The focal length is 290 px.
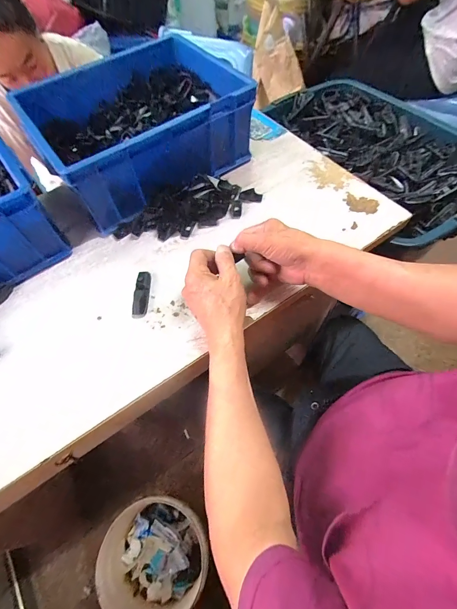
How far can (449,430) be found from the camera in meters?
0.235

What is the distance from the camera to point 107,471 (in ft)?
3.191

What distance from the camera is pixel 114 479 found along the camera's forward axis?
966mm

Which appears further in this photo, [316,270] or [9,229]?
[9,229]

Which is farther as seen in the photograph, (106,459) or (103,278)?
(106,459)

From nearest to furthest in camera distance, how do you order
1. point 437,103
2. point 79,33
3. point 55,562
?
1. point 55,562
2. point 437,103
3. point 79,33

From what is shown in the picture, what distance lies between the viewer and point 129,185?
0.465m

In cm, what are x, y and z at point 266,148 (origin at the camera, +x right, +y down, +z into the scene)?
(7.6, -31.3, 60.5)

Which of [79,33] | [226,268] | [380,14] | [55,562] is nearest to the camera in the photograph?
[226,268]

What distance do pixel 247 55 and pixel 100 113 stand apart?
1.428 m

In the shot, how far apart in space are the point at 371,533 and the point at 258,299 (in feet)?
0.919

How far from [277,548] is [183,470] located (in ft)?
2.862

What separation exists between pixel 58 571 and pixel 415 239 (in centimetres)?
128.7

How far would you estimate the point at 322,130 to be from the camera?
0.736 meters

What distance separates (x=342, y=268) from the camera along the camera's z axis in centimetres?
35.2

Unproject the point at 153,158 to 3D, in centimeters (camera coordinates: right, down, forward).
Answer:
(-11.6, -22.5, 46.4)

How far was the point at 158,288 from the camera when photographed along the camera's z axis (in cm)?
44.8

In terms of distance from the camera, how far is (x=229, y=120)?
1.646ft

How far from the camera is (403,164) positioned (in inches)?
26.42

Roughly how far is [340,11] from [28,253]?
7.185ft

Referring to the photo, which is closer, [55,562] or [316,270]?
[316,270]

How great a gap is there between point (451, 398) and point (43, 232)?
0.547m

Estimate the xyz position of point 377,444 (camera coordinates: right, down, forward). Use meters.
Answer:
(0.145, 0.137, 0.278)
